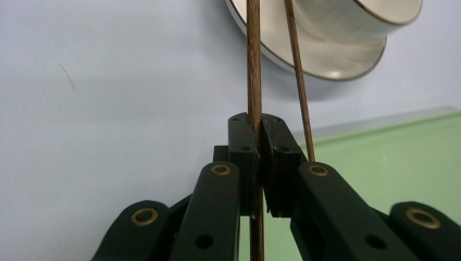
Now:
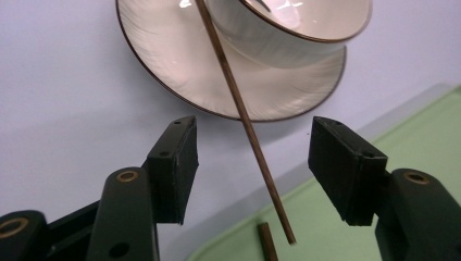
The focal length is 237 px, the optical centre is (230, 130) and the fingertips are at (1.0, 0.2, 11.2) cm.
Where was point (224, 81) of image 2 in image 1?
[287, 31]
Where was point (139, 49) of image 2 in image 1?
out of view
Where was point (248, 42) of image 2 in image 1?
[317, 6]
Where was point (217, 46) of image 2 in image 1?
[289, 2]
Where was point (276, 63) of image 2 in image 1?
[332, 31]
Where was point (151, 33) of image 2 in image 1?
out of view
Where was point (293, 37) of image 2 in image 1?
[357, 7]
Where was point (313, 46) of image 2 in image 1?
[369, 21]
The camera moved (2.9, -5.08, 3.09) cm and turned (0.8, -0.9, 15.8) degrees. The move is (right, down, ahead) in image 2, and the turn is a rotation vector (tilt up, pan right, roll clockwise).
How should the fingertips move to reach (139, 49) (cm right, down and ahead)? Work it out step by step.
Same point in image 1: out of view, so can't triangulate
Estimated depth: about 15.5 cm
Right of the camera = (x - centre x) * depth / focal length = (139 - 230) * 15.5 / 237 = -6.0 cm
Down from the camera = (y - centre y) * depth / focal length = (49 - 130) * 15.5 / 237 = -5.3 cm
Offset = (right, down, depth) - fingertips = (-6.0, -5.3, 15.5) - (1.0, 0.2, 11.2) = (-7.0, -5.5, 4.3) cm
Between the fingers? no
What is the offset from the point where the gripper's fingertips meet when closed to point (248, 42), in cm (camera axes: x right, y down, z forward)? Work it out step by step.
Same point in image 1: (317, 6)
Lens distortion: small
Corrected for the turn = (317, 6) rotated by (-0.8, 0.9, -15.8) degrees = (284, -10)
Shift in y = -10 - 42 = -52 px
Pixels from centre = -10 - 130 = -140 px
Depth = (focal length * move down - pixels from centre * move ahead) / shift = (237 * (-5.08) - (-140) * 3.09) / (-52) = (-1203.96 - (-432.6)) / (-52) = -771.36 / (-52) = 14.8 cm
Right of the camera = (x - centre x) * depth / focal length = (248 - 230) * 14.8 / 237 = 1.1 cm
Down from the camera = (y - centre y) * depth / focal length = (42 - 130) * 14.8 / 237 = -5.5 cm
Offset = (right, down, depth) - fingertips = (1.1, -5.5, 14.8) - (1.0, 0.2, 11.2) = (0.1, -5.7, 3.6) cm
Between the fingers? no
